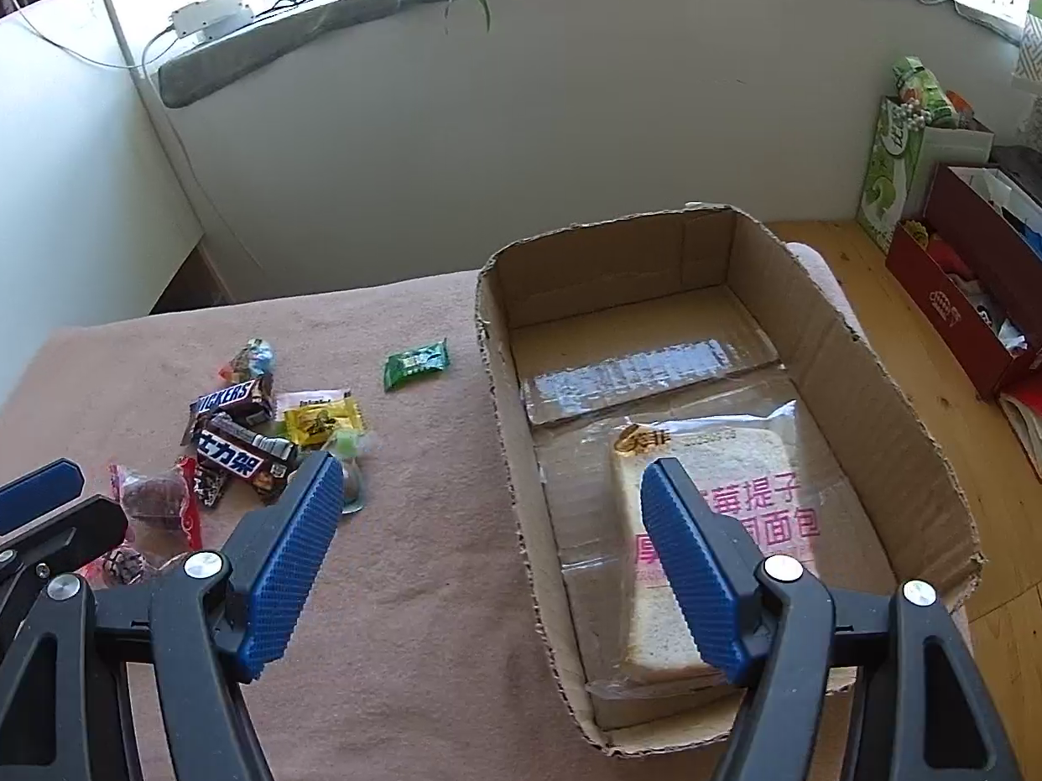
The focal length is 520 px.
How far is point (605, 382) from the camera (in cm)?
28.3
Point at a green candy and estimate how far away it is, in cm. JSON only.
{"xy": [431, 357], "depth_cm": 32.5}
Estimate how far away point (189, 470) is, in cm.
26.1
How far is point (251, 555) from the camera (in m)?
0.07
